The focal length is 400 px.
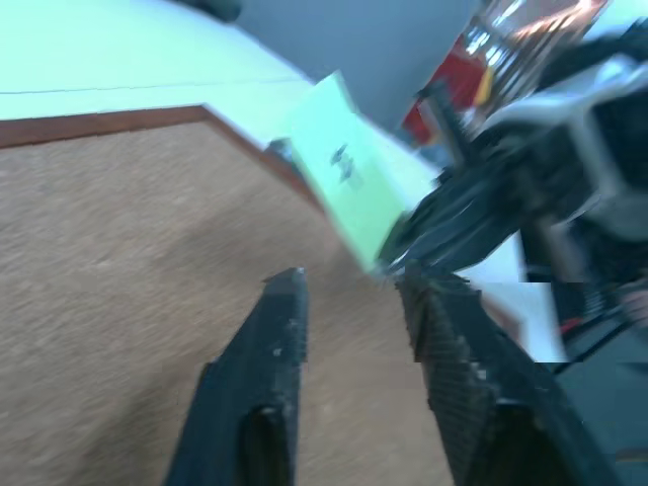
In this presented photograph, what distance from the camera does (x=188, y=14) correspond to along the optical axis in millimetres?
576

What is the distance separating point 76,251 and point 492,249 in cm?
17.1

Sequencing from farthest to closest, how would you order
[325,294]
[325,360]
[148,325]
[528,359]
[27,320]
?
[325,294] > [325,360] > [148,325] > [27,320] > [528,359]

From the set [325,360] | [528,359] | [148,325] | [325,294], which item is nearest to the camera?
[528,359]

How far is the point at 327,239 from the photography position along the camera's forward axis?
26.4cm

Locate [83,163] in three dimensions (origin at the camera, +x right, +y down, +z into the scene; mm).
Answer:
(-123, -43, 202)

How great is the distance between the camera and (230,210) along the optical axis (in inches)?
9.28

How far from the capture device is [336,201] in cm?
15.1

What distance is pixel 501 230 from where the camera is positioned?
165mm

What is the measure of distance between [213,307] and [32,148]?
121 millimetres

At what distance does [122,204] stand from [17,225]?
46mm

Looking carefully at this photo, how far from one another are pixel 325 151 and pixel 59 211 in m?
0.12

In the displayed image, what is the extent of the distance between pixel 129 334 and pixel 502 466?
13.2 cm

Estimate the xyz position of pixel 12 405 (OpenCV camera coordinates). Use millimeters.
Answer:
(-90, 46, 114)

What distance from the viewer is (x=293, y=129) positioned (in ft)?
0.47

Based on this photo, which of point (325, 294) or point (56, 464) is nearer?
point (56, 464)

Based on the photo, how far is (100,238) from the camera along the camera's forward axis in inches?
6.78

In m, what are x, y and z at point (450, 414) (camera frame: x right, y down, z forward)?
(0.022, 0.030, 0.069)

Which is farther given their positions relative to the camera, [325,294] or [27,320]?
[325,294]

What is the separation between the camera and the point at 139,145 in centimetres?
23.8

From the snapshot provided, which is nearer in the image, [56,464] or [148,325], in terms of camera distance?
[56,464]

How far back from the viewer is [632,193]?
147mm

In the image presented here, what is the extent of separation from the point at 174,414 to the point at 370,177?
11.5 centimetres
